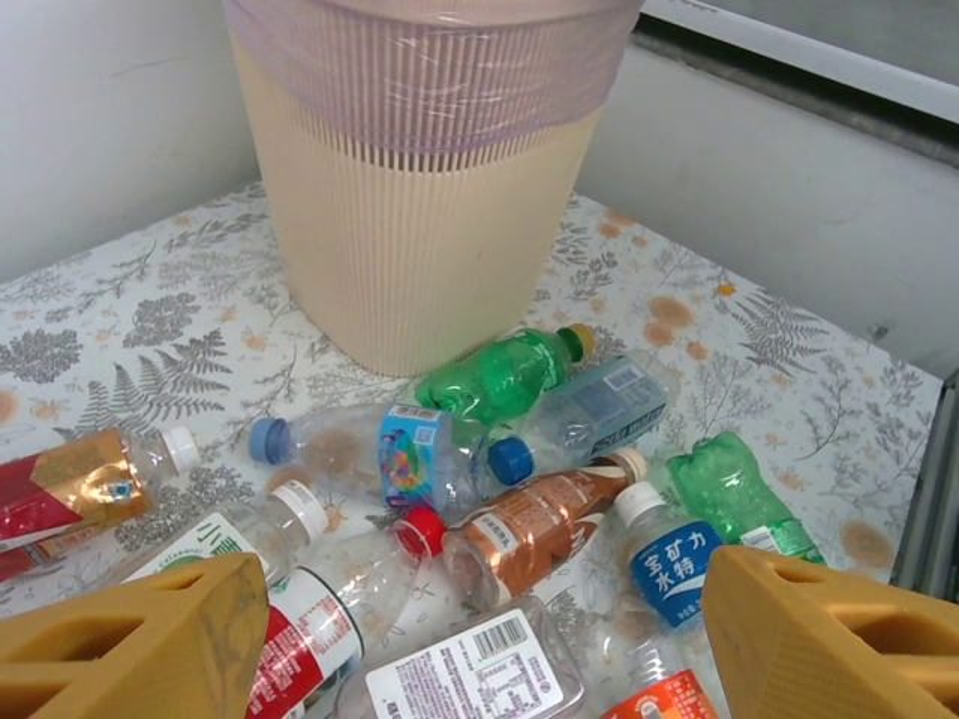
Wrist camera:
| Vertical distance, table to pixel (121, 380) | 0 mm |
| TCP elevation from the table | 286 mm |
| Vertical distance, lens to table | 377 mm |
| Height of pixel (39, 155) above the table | 70 mm |
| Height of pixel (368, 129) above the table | 219 mm |
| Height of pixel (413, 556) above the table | 25 mm |
